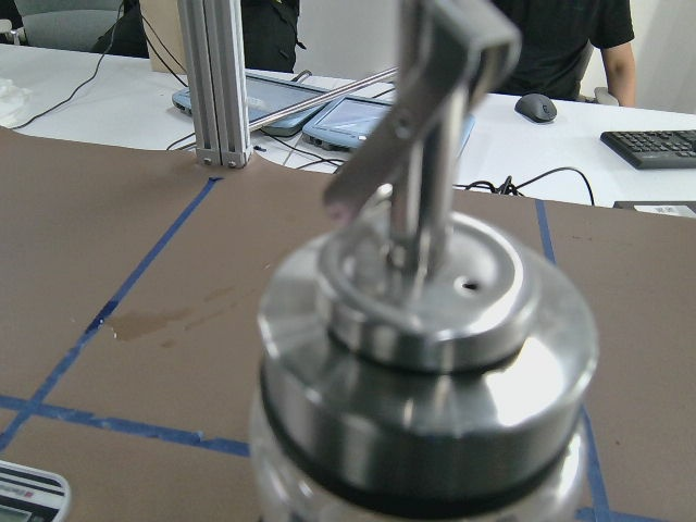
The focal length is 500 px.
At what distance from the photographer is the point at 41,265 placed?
483 millimetres

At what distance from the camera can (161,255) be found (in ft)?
1.655

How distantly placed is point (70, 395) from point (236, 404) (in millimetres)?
122

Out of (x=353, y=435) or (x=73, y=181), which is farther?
(x=73, y=181)

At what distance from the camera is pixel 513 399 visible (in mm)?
149

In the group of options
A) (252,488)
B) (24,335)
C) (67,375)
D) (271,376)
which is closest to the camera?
(271,376)

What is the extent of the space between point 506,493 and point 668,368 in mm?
331

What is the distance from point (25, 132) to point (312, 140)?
0.550 metres

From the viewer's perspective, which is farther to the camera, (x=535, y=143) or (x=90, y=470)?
(x=535, y=143)

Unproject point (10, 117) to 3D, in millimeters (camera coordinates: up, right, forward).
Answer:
(284, -680, 1004)

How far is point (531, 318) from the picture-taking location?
0.506 ft

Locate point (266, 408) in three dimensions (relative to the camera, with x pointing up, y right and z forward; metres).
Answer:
(-0.052, -0.029, 0.176)

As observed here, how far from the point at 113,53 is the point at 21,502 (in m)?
1.383

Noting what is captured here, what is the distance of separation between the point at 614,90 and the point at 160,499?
1774 mm

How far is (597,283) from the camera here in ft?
1.634

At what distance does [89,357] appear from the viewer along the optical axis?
397mm

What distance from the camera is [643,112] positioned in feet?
3.829

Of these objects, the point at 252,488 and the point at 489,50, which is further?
the point at 252,488

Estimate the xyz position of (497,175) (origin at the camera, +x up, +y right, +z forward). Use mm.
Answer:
(148, 261, 887)

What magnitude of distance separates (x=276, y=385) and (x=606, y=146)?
103.2cm

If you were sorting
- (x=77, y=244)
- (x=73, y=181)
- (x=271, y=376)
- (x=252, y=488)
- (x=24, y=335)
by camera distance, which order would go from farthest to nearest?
(x=73, y=181), (x=77, y=244), (x=24, y=335), (x=252, y=488), (x=271, y=376)

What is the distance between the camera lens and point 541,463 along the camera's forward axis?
0.160 meters

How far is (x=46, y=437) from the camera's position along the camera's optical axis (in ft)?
1.113
